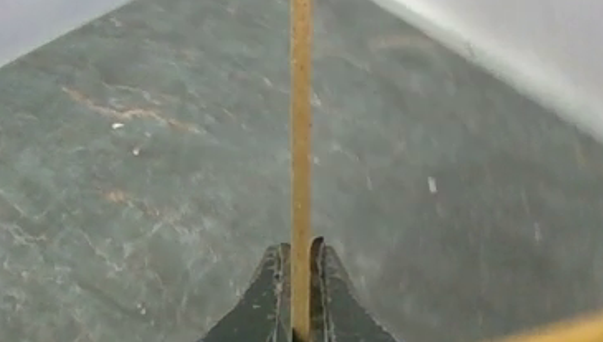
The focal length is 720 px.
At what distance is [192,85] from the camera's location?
762 millimetres

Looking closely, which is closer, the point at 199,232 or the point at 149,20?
the point at 199,232

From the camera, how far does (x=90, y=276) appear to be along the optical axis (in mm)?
608

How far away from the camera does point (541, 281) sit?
0.551 m

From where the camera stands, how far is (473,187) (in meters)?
0.622

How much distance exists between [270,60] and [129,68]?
0.157 m

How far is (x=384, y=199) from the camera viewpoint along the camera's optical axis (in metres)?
0.626

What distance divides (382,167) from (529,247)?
0.149 m

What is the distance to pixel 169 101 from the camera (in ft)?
2.451

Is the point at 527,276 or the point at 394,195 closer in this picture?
the point at 527,276

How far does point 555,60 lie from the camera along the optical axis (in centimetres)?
68.3

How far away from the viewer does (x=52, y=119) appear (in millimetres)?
751

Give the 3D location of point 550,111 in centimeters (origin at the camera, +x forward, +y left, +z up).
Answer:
(67.2, -23.6, 5.6)

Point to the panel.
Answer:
[301, 28]

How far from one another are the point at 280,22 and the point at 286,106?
144 mm

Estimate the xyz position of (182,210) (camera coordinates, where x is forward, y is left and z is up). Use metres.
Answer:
(0.645, 0.107, -0.036)

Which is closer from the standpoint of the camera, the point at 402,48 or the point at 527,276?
the point at 527,276

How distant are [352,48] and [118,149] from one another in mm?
268
